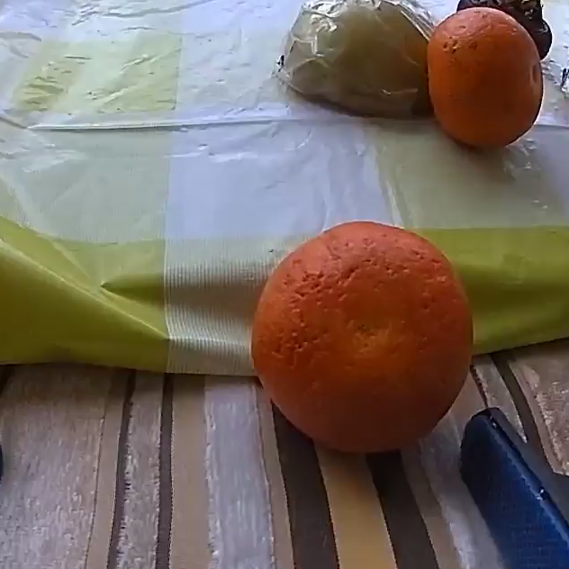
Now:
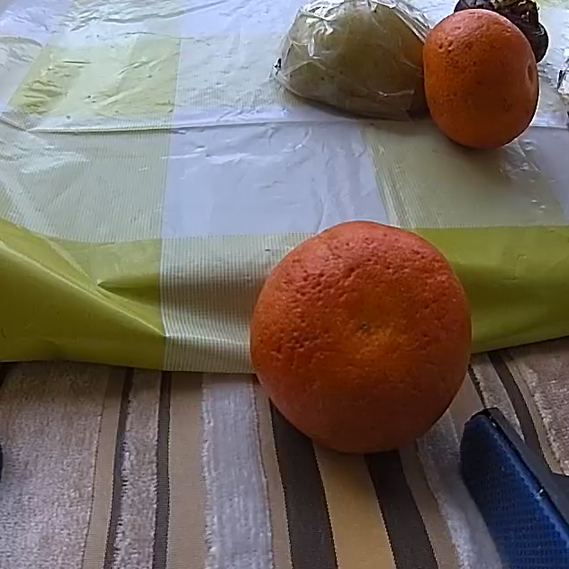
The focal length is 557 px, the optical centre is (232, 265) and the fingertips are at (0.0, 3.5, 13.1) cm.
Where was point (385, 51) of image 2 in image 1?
[389, 49]
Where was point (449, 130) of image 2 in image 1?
[452, 130]
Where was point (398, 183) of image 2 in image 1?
[401, 183]
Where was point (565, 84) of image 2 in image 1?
out of view
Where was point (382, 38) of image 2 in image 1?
[385, 35]
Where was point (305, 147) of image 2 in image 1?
[308, 146]
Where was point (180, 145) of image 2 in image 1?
[182, 144]
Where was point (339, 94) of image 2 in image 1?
[342, 92]
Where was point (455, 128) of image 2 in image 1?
[458, 127]
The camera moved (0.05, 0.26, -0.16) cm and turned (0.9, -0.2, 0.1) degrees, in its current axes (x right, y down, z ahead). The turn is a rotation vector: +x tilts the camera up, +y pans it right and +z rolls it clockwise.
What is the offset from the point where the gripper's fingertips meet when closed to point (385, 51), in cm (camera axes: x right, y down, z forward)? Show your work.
Same point in image 1: (389, 49)
Lens distortion: too large to triangulate
Depth by eye ~ 15.8 cm
Right of the camera ~ 4.7 cm
Down from the camera ~ -6.6 cm
Offset = (right, down, depth) - fingertips = (4.7, -6.6, 15.8) - (0.0, 3.5, 13.1) = (4.7, -10.1, 2.7) cm
Between the fingers? no
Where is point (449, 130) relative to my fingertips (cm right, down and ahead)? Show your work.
Same point in image 1: (452, 130)
Lens distortion: too large to triangulate
Depth by eye ~ 15.0 cm
Right of the camera ~ 6.3 cm
Down from the camera ~ -3.9 cm
Offset = (right, down, depth) - fingertips = (6.3, -3.9, 15.0) - (0.0, 3.5, 13.1) = (6.3, -7.4, 1.9) cm
Between the fingers? no
